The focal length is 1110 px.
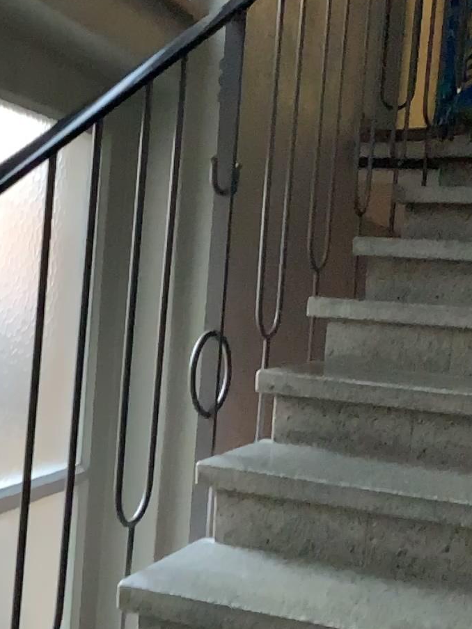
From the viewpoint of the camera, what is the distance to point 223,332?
7.91 ft

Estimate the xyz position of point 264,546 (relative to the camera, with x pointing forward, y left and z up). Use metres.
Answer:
(2.11, -0.06, -0.44)

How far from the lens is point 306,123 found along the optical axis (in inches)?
111

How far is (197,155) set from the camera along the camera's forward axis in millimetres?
2787

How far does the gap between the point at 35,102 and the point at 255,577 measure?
43.2 inches

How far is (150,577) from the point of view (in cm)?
192

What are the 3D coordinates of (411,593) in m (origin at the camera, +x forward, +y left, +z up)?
(1.94, -0.31, -0.49)

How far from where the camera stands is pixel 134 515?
200 cm

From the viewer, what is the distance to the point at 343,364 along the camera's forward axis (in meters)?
2.58

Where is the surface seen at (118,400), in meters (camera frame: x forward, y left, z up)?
(1.96, 0.21, -0.15)

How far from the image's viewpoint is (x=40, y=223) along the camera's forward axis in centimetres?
169

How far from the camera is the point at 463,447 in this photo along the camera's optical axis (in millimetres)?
2273

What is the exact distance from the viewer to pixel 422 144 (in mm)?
3395
